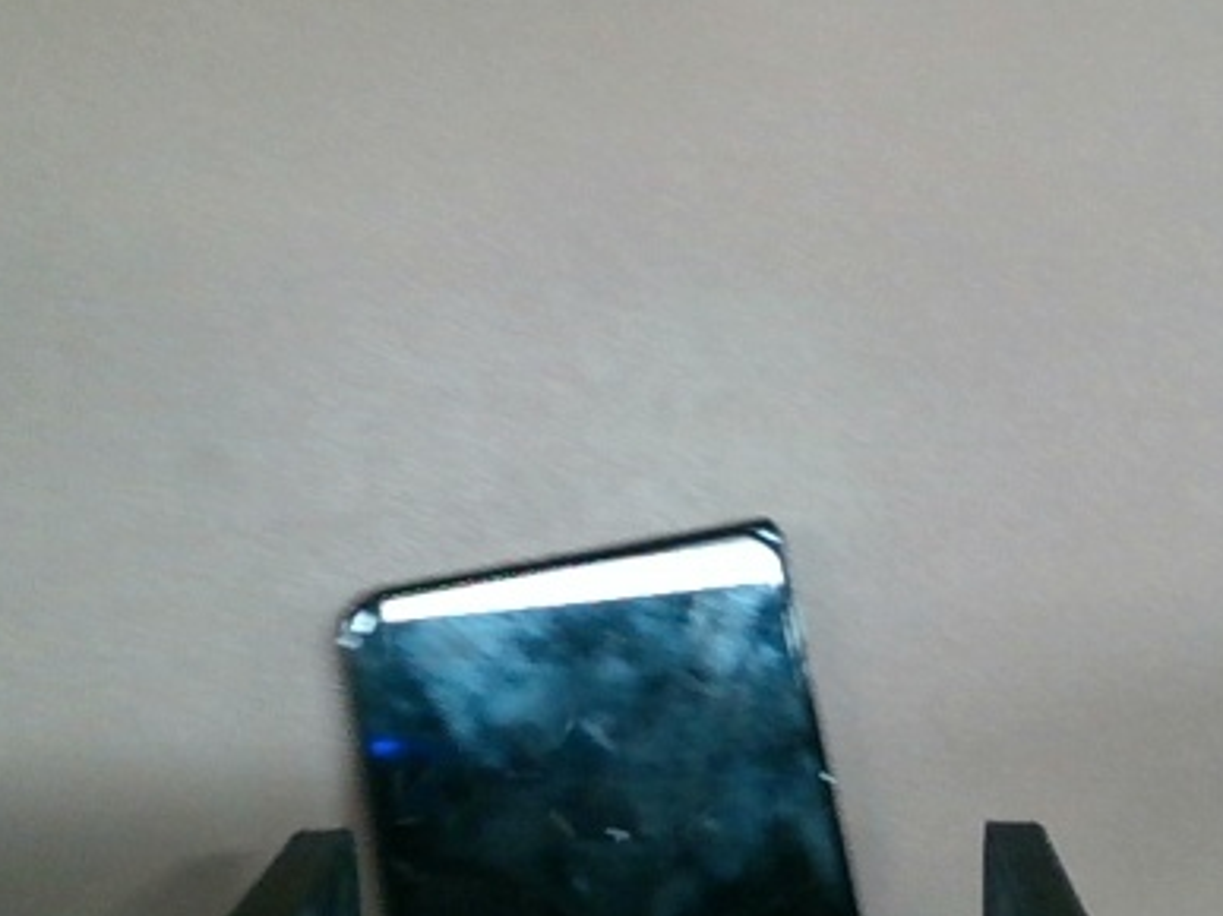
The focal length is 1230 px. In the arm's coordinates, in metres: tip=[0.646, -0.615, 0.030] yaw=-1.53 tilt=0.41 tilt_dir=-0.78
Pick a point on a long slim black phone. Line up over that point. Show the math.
Long slim black phone: at (605, 832)
Where the gripper would land: (625, 829)
Offset right in the image ≈ -0.003 m
Offset up in the image ≈ -0.001 m
Image right, in the arm's axes = (cos(yaw), sin(yaw)) = (cos(-1.53), sin(-1.53)) = (0.041, -0.999)
Image up, in the arm's axes = (-sin(yaw), cos(yaw)) = (0.999, 0.041)
Move = offset right × image right + offset up × image up = -0.003 × (0.041, -0.999) + (-0.001) × (0.999, 0.041) = (-0.001, 0.003) m
Target = tip + move = (0.646, -0.615) + (-0.001, 0.003) = (0.645, -0.612) m
Length of the move = √((-0.001)² + 0.003²) = 0.003 m
Lined up before the move (within 0.02 m)? 0.003 < 0.02, so yes
